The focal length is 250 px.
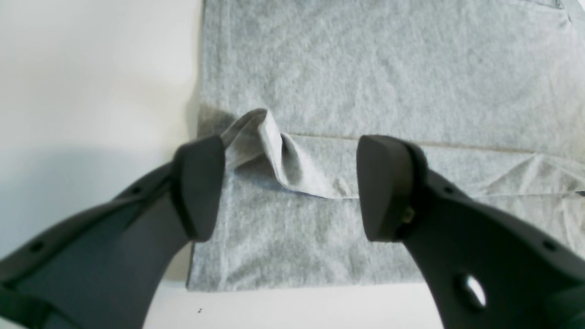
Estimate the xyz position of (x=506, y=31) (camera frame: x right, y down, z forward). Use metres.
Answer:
(0.231, -0.150, 0.270)

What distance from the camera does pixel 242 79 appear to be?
21.0cm

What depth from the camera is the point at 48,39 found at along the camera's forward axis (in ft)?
0.62

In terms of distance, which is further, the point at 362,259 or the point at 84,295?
the point at 362,259

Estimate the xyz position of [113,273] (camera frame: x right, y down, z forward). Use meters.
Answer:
(-0.045, 0.026, 0.060)

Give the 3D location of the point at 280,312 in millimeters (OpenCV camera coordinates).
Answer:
(-12, 105, 179)

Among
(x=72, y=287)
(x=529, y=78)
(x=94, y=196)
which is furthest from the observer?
(x=529, y=78)

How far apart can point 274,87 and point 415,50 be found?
148 millimetres

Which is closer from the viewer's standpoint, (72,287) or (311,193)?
(72,287)

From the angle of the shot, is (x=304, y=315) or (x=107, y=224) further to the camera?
(x=304, y=315)

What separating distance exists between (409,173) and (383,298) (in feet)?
0.52

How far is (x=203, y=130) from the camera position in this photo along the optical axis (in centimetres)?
19.2

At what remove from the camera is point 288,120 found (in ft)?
0.69

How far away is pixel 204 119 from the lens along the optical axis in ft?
0.64

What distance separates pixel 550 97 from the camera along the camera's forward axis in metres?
0.26

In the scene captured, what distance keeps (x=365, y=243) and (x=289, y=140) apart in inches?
4.01

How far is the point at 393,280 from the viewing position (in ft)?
0.65

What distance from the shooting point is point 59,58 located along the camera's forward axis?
188 mm

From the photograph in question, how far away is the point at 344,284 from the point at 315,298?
24mm

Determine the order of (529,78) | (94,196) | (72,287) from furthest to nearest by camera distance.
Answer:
(529,78)
(94,196)
(72,287)

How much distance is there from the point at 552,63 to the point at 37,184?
49.4cm

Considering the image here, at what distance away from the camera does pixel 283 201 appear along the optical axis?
0.19 meters

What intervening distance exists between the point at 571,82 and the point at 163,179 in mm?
411
